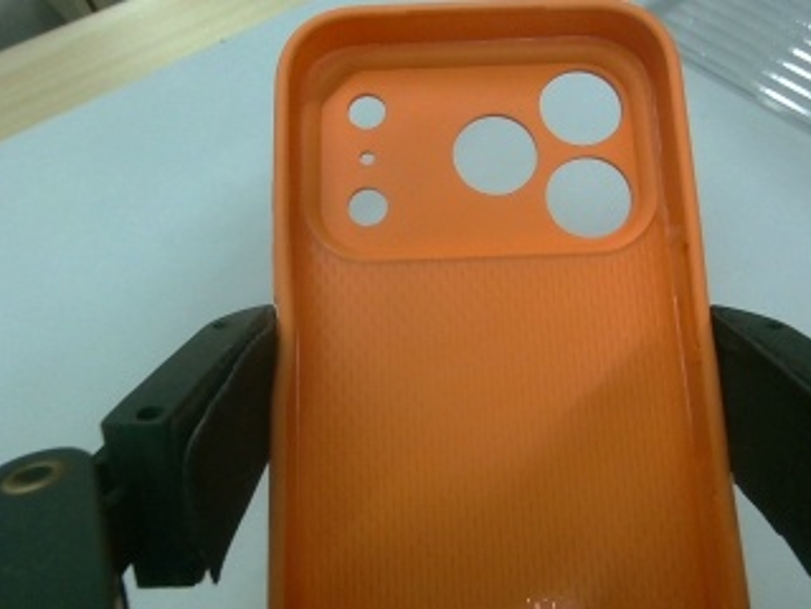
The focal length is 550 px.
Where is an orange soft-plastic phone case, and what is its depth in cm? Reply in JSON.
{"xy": [500, 475], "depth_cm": 8.9}
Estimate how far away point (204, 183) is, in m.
0.205
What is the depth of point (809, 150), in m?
0.204
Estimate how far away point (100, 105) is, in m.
0.228
